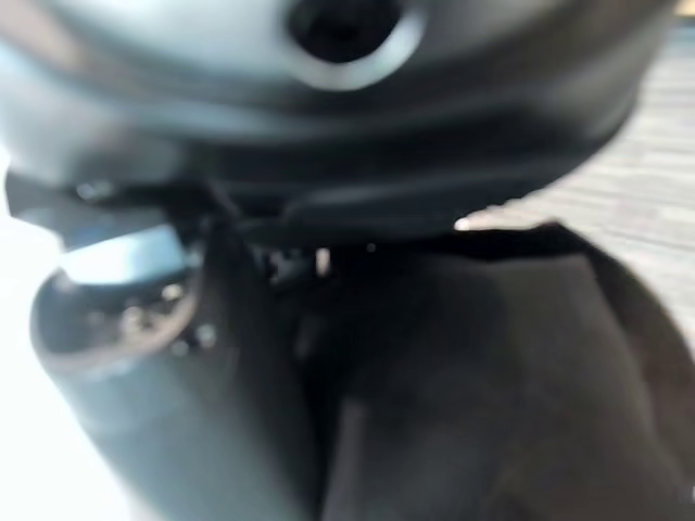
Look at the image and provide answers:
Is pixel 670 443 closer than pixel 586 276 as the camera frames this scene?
Yes

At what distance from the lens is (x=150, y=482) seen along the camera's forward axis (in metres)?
0.063

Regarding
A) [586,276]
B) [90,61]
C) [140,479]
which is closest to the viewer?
[90,61]

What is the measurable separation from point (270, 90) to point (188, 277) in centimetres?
3.4

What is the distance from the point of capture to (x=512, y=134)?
0.061 m

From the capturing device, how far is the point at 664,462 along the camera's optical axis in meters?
0.099

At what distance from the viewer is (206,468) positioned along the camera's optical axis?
6.5 centimetres

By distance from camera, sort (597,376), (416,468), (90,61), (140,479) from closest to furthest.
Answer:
(90,61) → (140,479) → (416,468) → (597,376)

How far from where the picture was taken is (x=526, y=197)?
0.082 meters

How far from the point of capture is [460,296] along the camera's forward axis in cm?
12.2

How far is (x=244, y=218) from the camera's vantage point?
0.222ft

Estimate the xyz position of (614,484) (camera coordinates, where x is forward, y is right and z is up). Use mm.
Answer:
(93, 77, -61)

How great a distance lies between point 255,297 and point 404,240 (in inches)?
3.20

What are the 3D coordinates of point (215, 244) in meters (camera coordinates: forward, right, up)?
(0.062, -0.025, 0.005)

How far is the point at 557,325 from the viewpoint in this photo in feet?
0.390

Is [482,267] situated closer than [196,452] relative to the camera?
No

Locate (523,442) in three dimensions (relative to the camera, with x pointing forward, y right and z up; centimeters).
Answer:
(9.6, 5.2, -5.0)

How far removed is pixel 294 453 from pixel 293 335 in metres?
0.039

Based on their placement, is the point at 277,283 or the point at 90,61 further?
the point at 277,283

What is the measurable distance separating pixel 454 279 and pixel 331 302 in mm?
48

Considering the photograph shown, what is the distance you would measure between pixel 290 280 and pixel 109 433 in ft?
0.287

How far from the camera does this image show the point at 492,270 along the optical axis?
13.0cm
